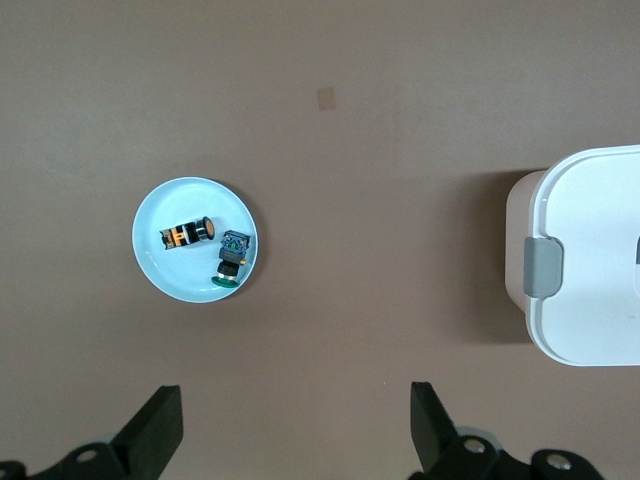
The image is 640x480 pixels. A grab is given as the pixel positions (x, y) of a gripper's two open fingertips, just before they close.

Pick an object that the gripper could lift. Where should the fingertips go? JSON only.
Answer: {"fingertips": [[211, 269], [227, 301]]}

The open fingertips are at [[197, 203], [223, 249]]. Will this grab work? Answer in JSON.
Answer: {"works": false, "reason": "blocked"}

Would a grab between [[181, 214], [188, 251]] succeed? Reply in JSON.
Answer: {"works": true}

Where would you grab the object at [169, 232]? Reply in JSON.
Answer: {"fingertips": [[185, 215], [196, 248]]}

